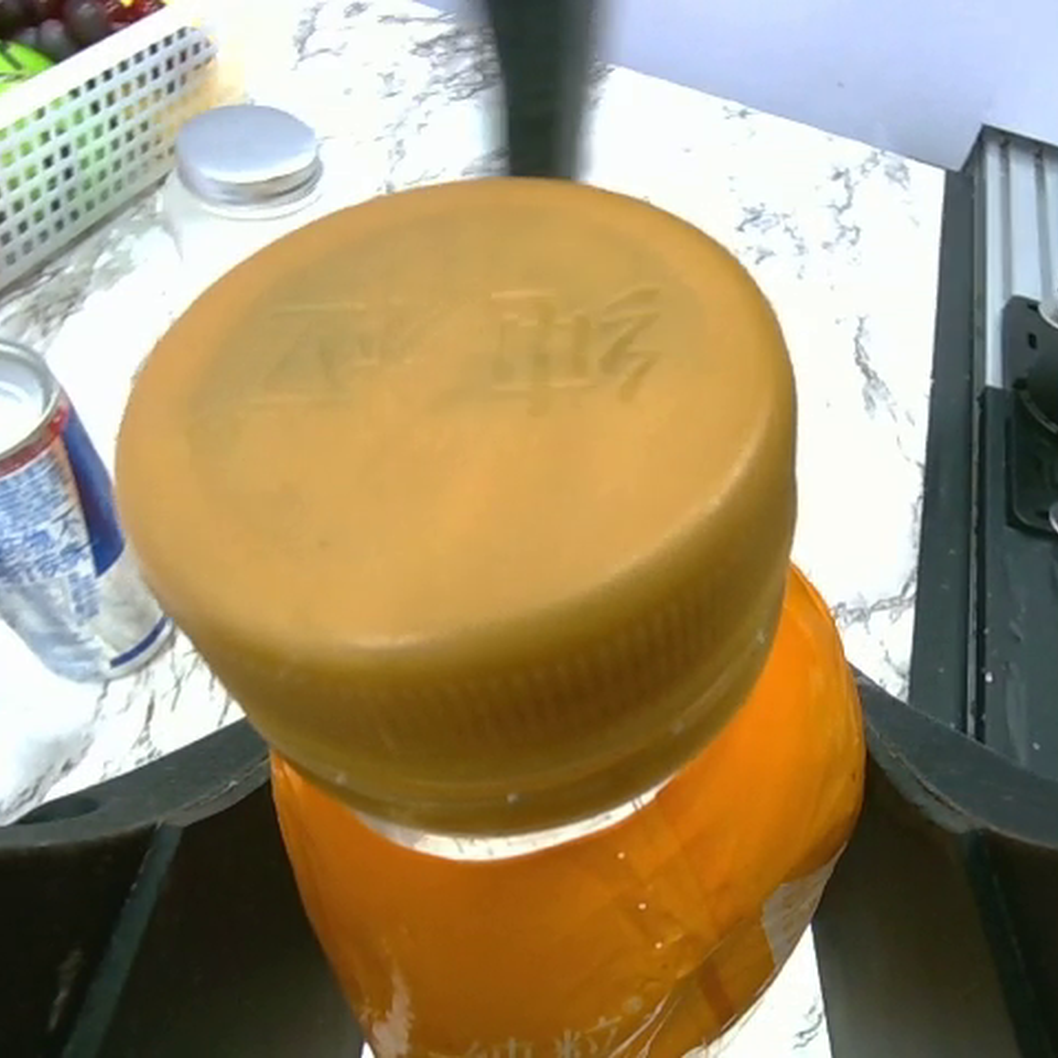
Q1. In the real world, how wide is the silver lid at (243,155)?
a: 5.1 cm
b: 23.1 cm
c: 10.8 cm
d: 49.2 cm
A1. a

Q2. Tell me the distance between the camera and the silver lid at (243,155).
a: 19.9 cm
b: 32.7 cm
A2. b

